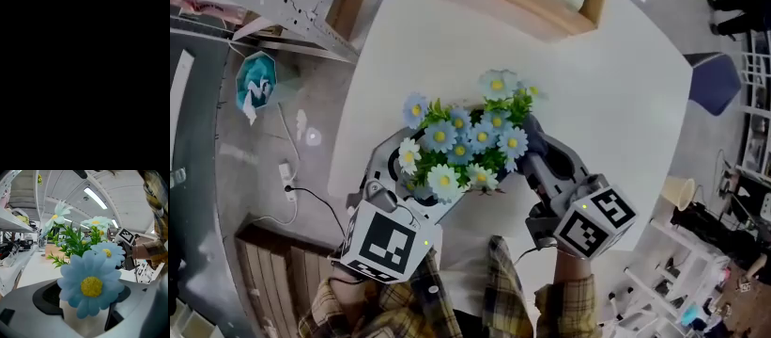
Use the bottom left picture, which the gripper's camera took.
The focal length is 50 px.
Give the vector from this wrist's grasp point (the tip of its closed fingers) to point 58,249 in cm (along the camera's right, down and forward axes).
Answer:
(-16.5, -7.8, 18.1)

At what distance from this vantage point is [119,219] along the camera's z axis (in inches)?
89.90

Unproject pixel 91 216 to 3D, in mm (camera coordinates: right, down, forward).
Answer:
(550, -2742, 3049)

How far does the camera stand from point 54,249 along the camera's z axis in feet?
0.899

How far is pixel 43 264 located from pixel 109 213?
3569 millimetres

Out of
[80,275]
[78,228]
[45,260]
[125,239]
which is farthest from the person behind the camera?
[78,228]

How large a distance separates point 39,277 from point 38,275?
1.1 cm

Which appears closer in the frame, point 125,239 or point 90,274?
point 90,274

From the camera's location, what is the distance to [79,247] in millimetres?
120

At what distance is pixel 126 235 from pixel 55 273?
0.310m

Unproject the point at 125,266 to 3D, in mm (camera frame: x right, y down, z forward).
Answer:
(151, 46, 149)

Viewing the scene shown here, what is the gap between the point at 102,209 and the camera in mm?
2111

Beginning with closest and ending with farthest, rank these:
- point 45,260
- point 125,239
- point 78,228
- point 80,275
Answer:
point 80,275
point 125,239
point 45,260
point 78,228

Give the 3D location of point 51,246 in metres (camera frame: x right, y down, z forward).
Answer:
(-0.192, -0.042, 0.258)

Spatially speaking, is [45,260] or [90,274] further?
[45,260]

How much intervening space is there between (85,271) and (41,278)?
168mm

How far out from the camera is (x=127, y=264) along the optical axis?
0.143 meters

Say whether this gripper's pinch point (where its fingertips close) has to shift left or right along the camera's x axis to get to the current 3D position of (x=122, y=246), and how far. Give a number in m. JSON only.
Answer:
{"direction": "right", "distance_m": 0.130}

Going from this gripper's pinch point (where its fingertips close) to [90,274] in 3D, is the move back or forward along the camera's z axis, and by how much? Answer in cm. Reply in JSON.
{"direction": "back", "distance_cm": 3.6}

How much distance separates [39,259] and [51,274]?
0.172m

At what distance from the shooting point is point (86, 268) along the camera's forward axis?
7.5 cm

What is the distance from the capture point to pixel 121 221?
251.1 cm

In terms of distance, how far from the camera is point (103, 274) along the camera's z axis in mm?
72

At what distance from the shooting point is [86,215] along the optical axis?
292.7 centimetres

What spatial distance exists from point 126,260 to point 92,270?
153 millimetres

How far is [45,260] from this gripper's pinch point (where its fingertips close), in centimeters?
27.5

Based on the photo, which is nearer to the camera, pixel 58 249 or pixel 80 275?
pixel 80 275
